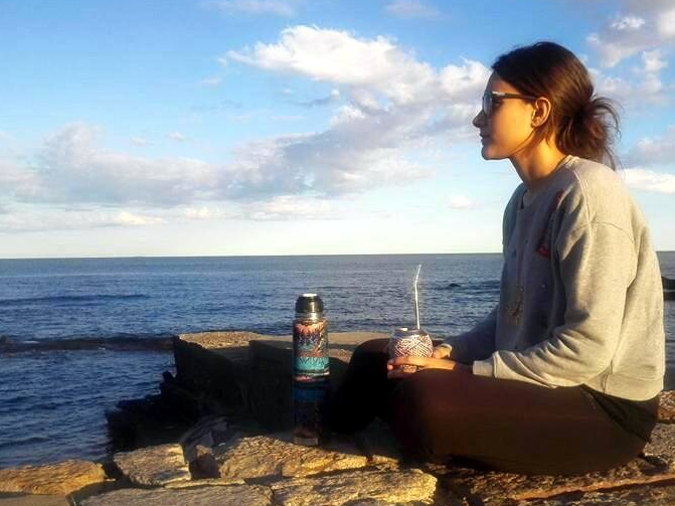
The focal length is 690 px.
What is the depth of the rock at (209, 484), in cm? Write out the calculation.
Edge pixels: (163, 486), (245, 480)
Physical size ≈ 32.7 cm
Size in pixels = √((245 − 163)² + (486 − 480)²) = 82 px
Depth = focal length × physical size ÷ size in pixels = 690 × 32.7 ÷ 82 = 275.2 cm
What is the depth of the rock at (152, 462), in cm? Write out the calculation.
Edge pixels: (118, 471), (188, 462)
Physical size ≈ 30.3 cm
Size in pixels = √((188 − 118)² + (471 − 462)²) = 71 px
Depth = focal length × physical size ÷ size in pixels = 690 × 30.3 ÷ 71 = 294.5 cm
